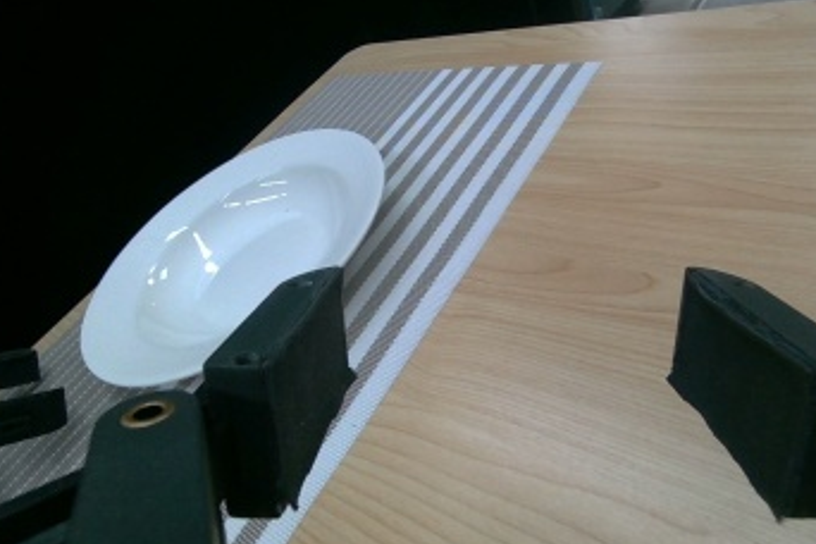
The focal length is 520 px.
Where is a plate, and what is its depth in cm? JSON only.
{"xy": [268, 223], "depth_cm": 37.3}
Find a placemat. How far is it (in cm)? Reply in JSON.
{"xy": [461, 125], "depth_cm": 38.5}
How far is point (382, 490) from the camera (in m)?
0.213
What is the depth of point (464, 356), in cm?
24.3
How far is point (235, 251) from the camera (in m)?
0.368
